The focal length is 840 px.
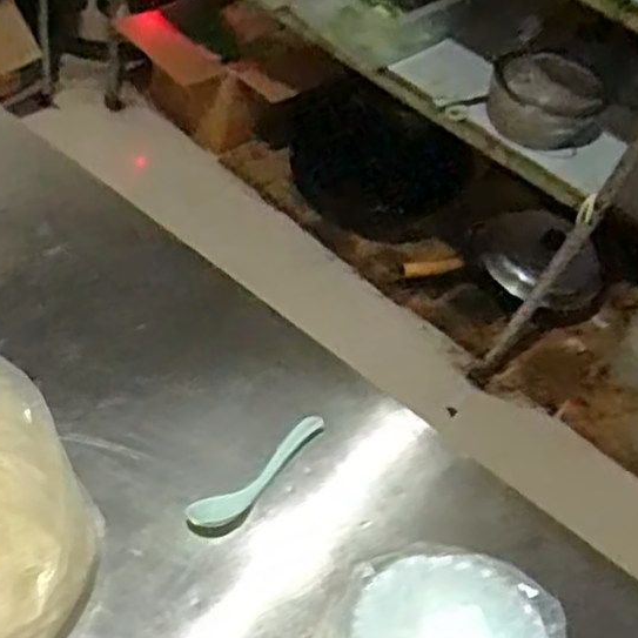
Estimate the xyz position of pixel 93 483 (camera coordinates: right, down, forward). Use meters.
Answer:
(-0.194, 0.141, 0.689)

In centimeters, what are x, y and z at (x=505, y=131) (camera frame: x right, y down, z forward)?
(33.0, -33.1, 165.8)

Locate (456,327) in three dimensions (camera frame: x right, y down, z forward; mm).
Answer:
(305, 28, 1984)

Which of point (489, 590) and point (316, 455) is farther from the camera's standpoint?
point (316, 455)

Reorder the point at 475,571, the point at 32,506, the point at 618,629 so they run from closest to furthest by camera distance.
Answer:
the point at 32,506 → the point at 475,571 → the point at 618,629

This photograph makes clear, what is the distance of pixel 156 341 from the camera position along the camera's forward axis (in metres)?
0.810

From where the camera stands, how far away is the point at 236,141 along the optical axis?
2290 millimetres

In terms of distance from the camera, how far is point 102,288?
0.836 metres

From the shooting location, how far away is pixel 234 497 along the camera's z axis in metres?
0.703

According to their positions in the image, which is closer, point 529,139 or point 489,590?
point 489,590

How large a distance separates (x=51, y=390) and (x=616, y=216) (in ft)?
5.716

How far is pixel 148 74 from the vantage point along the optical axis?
2.300 metres

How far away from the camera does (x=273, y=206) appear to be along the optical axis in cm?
227.7

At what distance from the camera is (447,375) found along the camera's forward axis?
1.908m

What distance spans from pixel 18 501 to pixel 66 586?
7.4 cm

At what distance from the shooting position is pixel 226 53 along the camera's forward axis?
232.7cm

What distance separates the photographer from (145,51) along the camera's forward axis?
230.6cm

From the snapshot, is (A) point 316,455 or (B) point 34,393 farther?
(A) point 316,455

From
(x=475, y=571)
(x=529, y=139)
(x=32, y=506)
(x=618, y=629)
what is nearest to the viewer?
(x=32, y=506)

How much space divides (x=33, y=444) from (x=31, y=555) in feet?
0.325

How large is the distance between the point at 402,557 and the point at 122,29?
6.418 ft

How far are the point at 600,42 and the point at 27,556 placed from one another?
1.432 metres

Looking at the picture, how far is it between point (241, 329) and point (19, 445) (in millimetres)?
302
